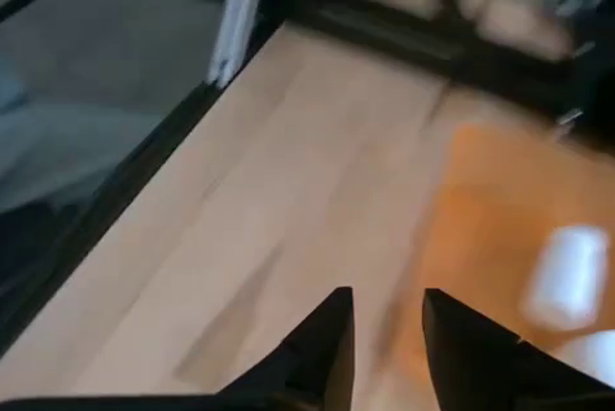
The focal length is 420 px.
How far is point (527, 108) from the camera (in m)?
0.410
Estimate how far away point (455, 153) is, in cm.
38.0
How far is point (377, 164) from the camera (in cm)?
36.6
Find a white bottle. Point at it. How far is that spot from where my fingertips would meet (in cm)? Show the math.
Where the fingertips would meet: pixel (393, 303), depth ~ 10.9 cm
White bottle: pixel (570, 276), depth ~ 28.0 cm
Forward = object depth - fingertip depth = 28.0 - 10.9 = 17.1 cm
Right of the fingertips ~ 13.5 cm
Down from the fingertips ~ 1.1 cm
Total distance = sqrt(forward**2 + right**2 + down**2) = sqrt(17.1**2 + 13.5**2 + 1.1**2) = 21.8 cm
